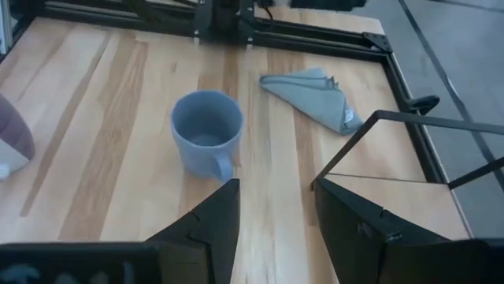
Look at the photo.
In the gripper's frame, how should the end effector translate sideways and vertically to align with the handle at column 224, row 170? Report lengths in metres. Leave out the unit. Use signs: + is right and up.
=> -0.046, -0.084
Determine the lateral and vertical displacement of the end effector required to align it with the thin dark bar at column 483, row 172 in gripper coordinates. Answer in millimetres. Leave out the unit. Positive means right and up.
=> 289, -96
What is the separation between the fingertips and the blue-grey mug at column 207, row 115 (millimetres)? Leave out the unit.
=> 265
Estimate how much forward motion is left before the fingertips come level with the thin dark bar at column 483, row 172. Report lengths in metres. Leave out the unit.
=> 0.201
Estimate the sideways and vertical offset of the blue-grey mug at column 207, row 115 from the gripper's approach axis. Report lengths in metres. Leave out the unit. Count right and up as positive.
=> -0.076, -0.034
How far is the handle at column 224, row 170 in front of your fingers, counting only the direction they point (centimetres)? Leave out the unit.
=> 18.2
